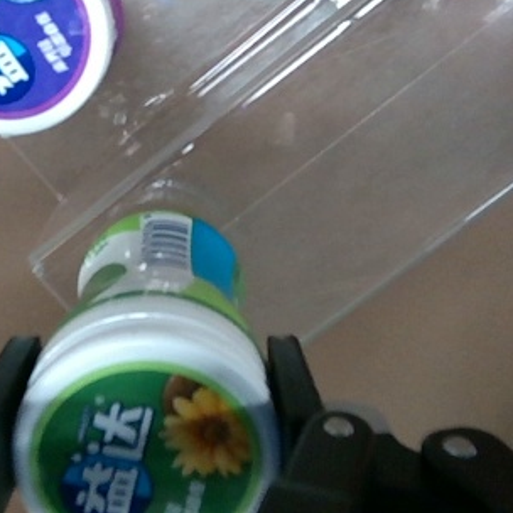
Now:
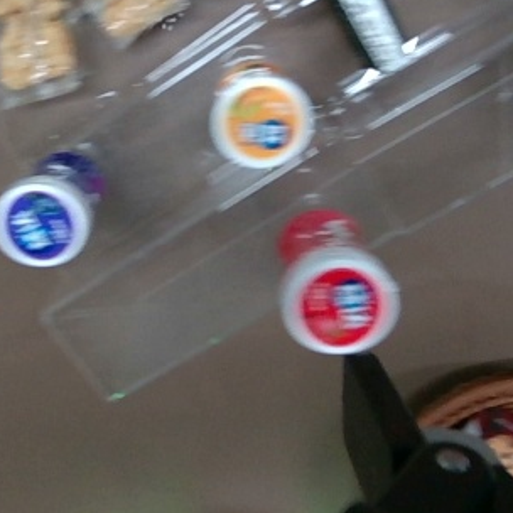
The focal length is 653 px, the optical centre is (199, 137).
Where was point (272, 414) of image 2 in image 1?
[409, 421]
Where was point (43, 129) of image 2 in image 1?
out of view
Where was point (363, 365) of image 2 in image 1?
on the gripper
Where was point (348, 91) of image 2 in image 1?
out of view
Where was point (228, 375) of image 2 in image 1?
[337, 367]
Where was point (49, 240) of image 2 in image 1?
[29, 68]
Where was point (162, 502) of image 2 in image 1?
out of view
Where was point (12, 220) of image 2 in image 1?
out of view
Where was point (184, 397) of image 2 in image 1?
hidden
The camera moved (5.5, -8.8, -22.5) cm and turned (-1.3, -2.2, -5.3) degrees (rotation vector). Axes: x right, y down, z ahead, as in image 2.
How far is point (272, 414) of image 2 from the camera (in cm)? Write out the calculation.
Match in image 1: (409, 421)
Lens distortion: small
Without the rotation = (409, 421) rotated by (1.3, 2.2, 5.3) degrees = (408, 426)
Shift in x = 408 - 272 = 136 px
Pixels from centre = 408 - 199 = 209 px
Depth = (focal length * move right - pixels from centre * move ahead) / shift = (653 * 5.5 - 209 * (-22.5)) / 136 = (3591.5 - (-4702.5)) / 136 = 8294 / 136 = 61.0 cm
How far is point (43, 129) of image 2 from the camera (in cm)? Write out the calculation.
Match in image 1: out of view, so can't triangulate
Estimated depth: about 55.6 cm
